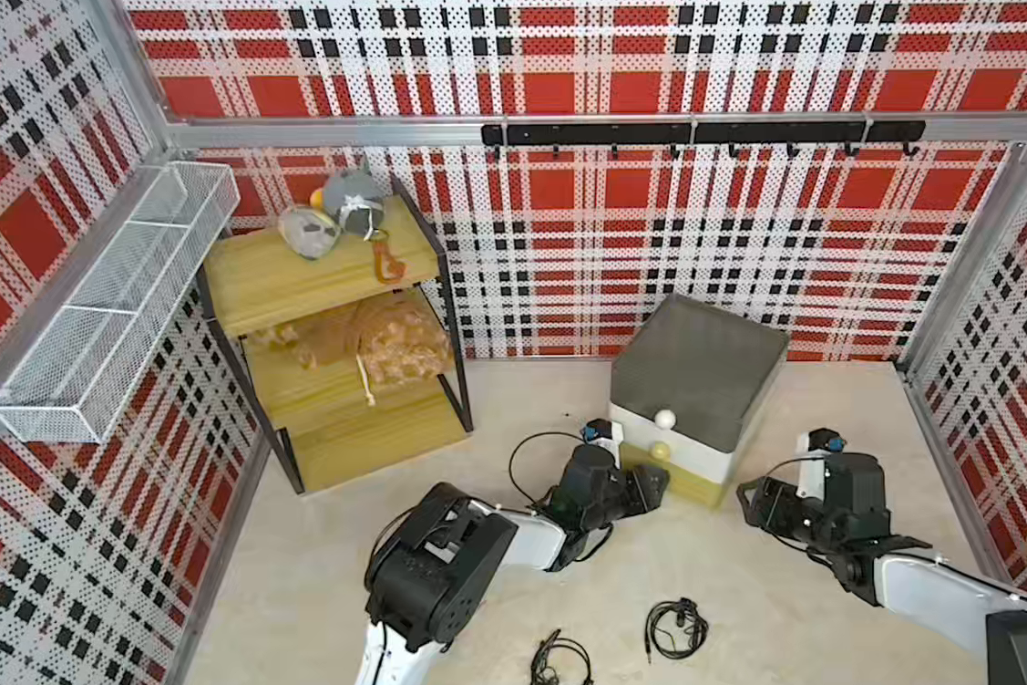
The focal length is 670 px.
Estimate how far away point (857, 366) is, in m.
1.291
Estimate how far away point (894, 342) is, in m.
1.245
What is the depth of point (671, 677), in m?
0.880
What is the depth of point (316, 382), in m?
0.971
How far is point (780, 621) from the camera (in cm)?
92.4
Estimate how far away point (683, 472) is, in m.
0.995
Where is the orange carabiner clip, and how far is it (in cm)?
(397, 272), 87.0 cm
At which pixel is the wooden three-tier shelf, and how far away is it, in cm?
(344, 368), 96.8 cm
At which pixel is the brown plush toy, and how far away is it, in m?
(395, 339), 0.899 m
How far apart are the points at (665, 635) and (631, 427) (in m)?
0.298
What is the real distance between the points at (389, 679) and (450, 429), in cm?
57.7
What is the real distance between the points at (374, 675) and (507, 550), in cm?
16.7
